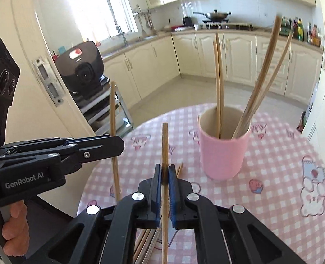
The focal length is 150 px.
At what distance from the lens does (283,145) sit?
0.784 feet

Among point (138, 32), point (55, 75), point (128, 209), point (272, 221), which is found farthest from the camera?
point (138, 32)

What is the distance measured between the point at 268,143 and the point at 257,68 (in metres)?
1.574

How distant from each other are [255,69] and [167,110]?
1191 millimetres

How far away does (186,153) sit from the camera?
0.304 meters

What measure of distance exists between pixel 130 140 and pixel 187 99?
4.944ft

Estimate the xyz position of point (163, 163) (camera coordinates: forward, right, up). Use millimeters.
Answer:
(125, 1, -27)

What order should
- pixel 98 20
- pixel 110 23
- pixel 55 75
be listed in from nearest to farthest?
pixel 55 75, pixel 98 20, pixel 110 23

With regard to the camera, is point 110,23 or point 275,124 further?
point 110,23

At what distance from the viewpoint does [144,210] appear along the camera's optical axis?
0.070 metres

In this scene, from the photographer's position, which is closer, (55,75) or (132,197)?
(132,197)

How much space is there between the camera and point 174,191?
0.083 m

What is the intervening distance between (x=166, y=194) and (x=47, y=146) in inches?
4.68

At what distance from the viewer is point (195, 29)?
5.446 ft

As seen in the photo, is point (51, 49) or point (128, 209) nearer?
point (128, 209)

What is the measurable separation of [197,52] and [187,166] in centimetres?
192.4

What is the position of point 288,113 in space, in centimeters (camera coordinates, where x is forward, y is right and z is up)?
(113.3, 136.5, 19.9)

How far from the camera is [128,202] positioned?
0.229 ft

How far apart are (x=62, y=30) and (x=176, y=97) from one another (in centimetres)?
180.5

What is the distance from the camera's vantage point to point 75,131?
358mm

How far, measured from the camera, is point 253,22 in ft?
4.107

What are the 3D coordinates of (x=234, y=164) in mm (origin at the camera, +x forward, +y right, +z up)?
(194, 106, -49)

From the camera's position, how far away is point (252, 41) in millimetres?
1141
